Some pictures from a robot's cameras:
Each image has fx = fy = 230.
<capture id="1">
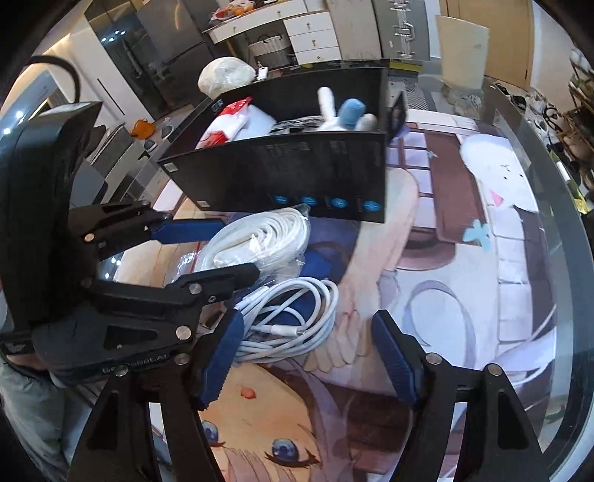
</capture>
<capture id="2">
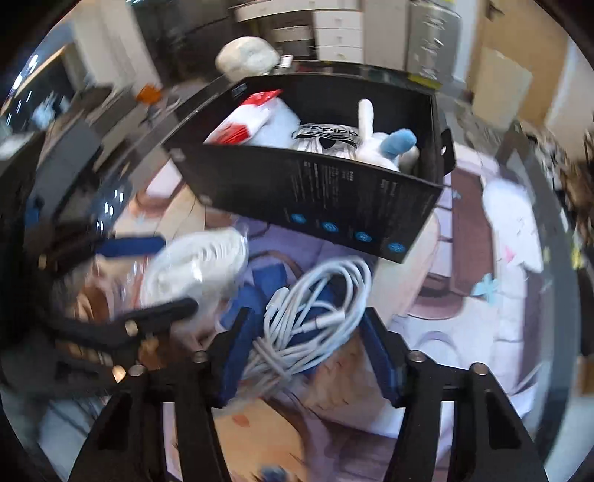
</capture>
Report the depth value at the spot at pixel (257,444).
102 mm.
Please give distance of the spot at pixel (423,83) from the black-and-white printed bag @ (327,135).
1650 mm.
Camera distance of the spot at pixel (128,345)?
84 mm.
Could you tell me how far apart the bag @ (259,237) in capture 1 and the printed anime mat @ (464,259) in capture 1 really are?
138 mm.
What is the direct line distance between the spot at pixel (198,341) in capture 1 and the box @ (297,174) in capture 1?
105 mm.
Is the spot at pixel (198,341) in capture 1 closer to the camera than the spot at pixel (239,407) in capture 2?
Yes.
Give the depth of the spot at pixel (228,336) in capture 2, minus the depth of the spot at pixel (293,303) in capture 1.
-46 mm.
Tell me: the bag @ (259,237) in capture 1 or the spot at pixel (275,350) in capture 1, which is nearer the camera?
The spot at pixel (275,350) in capture 1.
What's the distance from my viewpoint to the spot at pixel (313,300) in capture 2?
131 mm.
